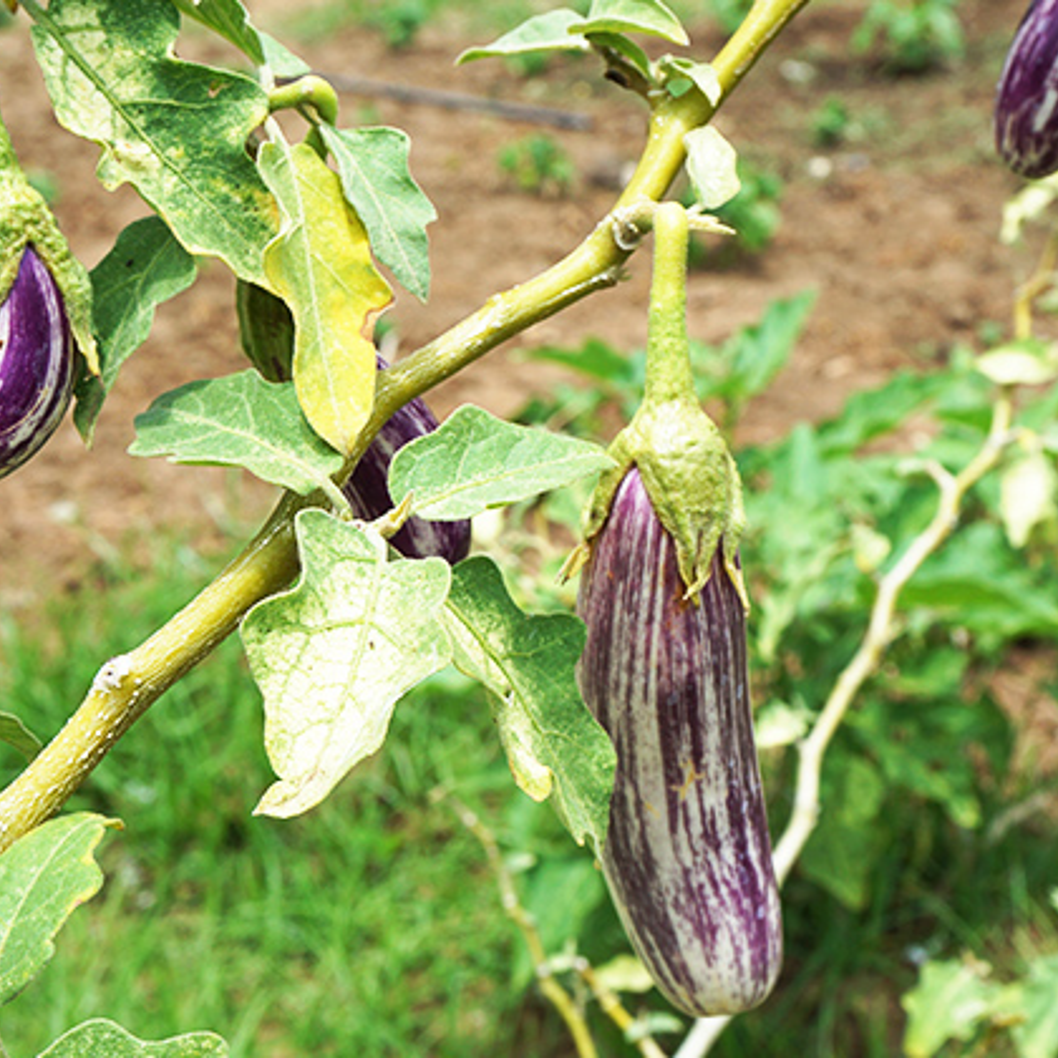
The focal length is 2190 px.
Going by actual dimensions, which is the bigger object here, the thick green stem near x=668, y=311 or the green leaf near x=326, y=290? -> The green leaf.
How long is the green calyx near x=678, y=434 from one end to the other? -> 9.0 cm.
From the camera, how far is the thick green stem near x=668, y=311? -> 49.2 cm.
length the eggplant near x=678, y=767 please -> 13.3 cm.
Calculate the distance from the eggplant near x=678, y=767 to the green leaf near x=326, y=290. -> 14.1 cm.
